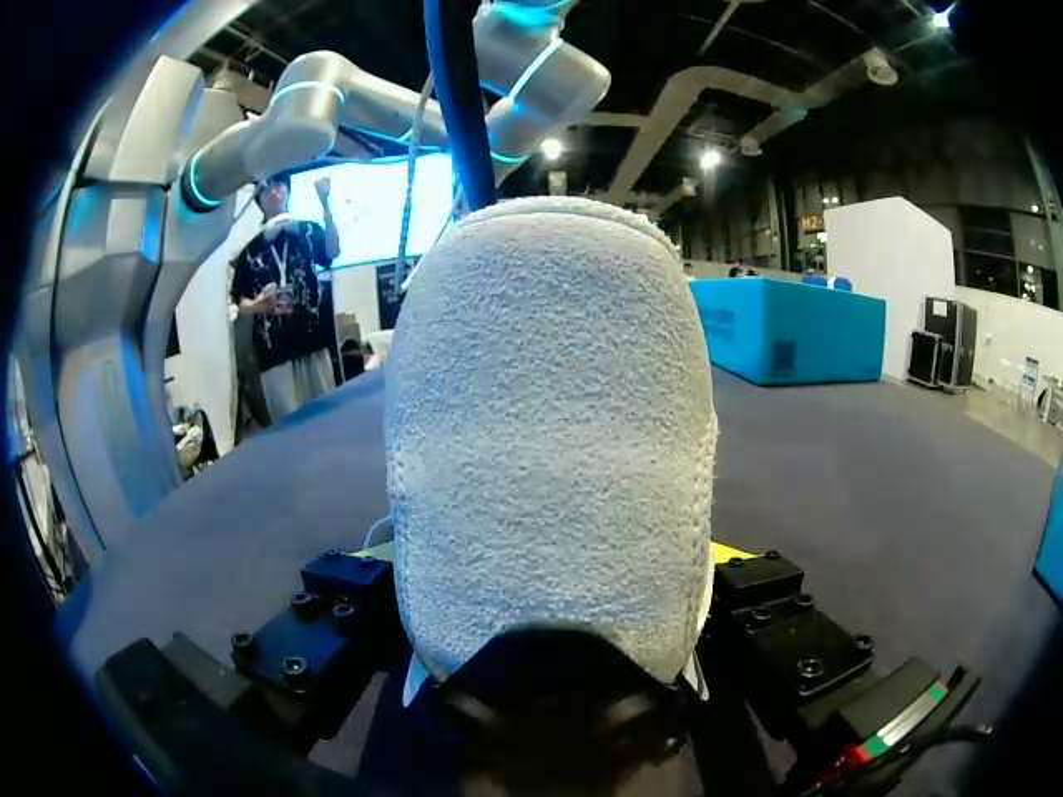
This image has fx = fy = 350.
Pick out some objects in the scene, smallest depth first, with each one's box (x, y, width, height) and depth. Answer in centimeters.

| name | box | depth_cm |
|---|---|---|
| blue box counter | [689, 277, 196, 108] | 38.1 |
| large display screen | [289, 153, 163, 113] | 149.2 |
| white partition panel | [332, 264, 48, 75] | 380.2 |

